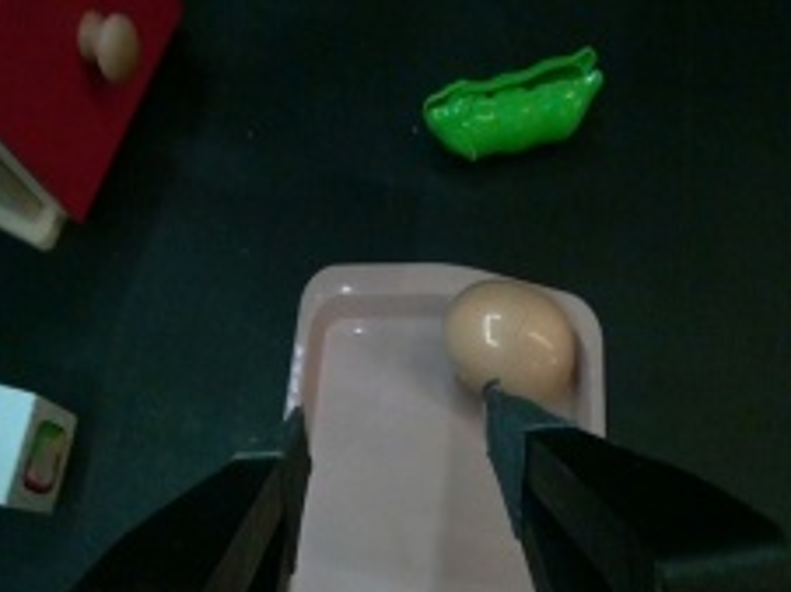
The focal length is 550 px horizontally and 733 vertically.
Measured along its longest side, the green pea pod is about 8.9 centimetres.
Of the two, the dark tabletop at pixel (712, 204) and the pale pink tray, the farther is the dark tabletop.
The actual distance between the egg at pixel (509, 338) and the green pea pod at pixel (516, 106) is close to 10.4 centimetres.
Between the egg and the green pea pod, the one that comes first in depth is the egg.
